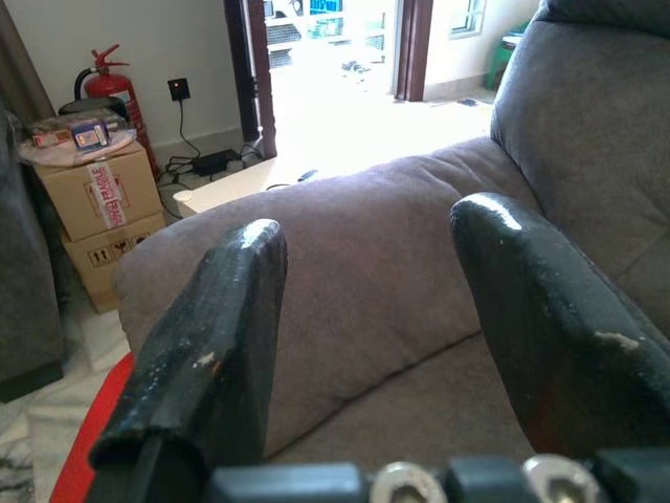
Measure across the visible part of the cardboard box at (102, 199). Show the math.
Actual span ≈ 16.7 cm
Endpoints: (91, 163), (112, 227)
Span in the image = √((112 - 91)² + (227 - 163)²) = 67 px
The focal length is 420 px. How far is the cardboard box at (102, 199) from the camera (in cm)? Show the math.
Distance = focal length × actual span / span in the image = 420 × 16.7 / 67 = 104.7 cm
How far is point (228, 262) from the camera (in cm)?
7.2
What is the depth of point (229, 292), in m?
0.07
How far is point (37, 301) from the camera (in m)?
0.85
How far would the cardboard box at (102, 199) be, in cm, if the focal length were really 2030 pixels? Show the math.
Distance = focal length × actual span / span in the image = 2030 × 16.7 / 67 = 506.0 cm
